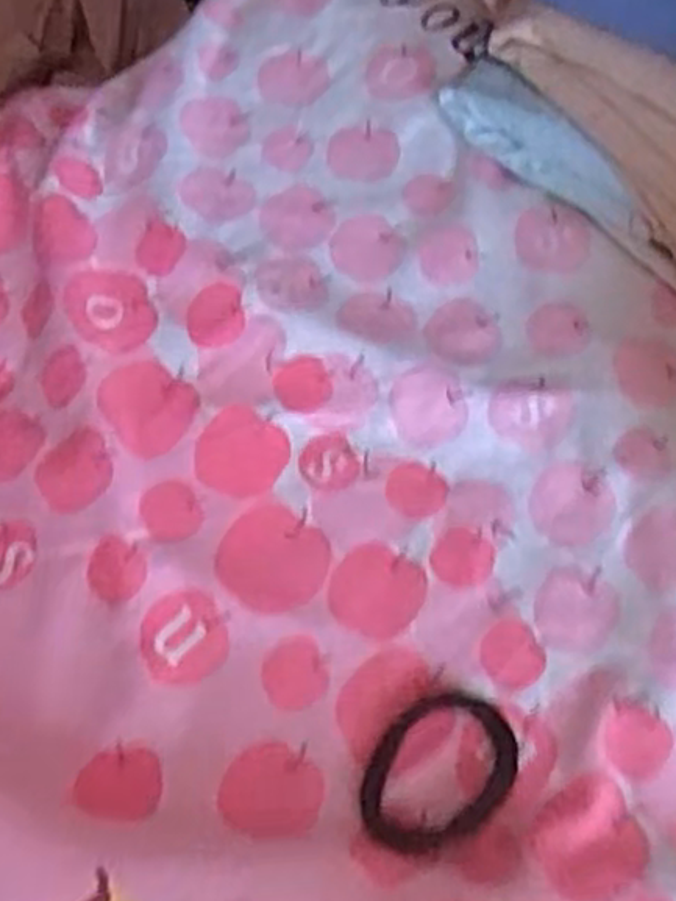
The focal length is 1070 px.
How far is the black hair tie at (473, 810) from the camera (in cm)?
42.3
